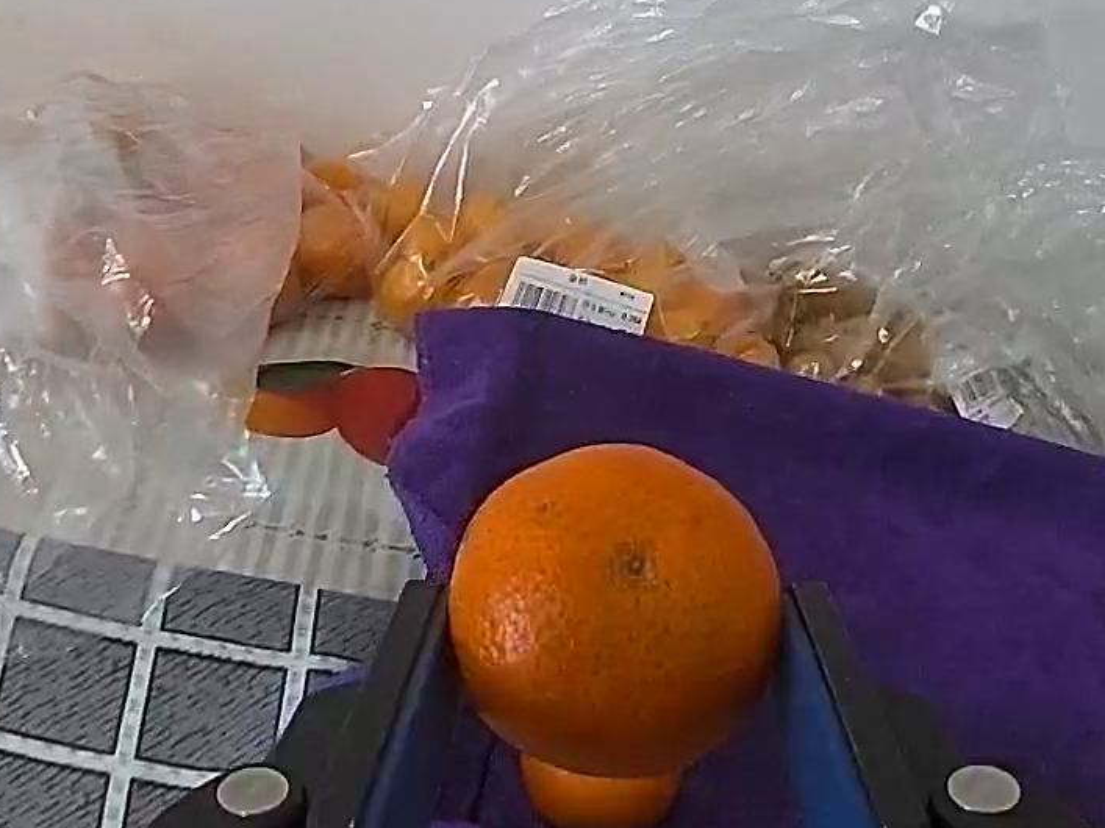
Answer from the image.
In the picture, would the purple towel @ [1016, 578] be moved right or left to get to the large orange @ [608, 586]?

left

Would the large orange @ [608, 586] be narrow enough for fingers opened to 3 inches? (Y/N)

Y.

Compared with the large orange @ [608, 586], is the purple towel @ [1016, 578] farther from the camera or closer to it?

farther

